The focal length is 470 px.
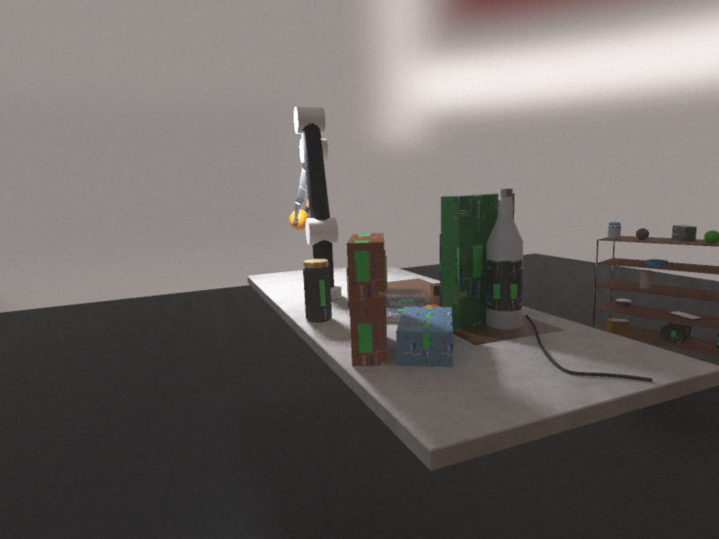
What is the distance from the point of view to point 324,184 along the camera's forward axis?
1.355m

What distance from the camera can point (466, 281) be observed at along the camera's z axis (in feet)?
3.339

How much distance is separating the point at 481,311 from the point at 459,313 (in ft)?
0.246

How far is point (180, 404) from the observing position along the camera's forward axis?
242.3 centimetres

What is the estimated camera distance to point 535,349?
2.926ft

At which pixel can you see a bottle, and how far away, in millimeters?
(504,269), 996 millimeters

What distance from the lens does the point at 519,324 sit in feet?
3.360

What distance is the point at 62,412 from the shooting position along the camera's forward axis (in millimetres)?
2384

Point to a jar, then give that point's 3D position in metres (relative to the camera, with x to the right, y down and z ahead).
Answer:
[317,290], at (-0.099, 0.050, 1.109)

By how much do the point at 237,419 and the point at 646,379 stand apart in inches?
75.01

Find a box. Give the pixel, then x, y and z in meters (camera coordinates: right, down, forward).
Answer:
[368, 299], at (0.015, 0.053, 0.818)

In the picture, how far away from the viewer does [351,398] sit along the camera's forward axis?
2.417 meters

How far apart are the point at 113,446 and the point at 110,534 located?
24.06 inches

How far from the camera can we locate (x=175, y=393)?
257.0 centimetres

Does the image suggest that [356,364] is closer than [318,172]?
Yes

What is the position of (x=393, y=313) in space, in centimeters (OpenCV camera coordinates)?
(8.1, 10.5, 112.9)

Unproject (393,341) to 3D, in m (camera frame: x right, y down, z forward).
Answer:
(0.070, 0.149, 0.966)

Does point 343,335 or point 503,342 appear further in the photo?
point 343,335

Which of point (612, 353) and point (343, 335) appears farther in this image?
point (343, 335)

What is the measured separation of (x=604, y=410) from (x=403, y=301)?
2.060 feet
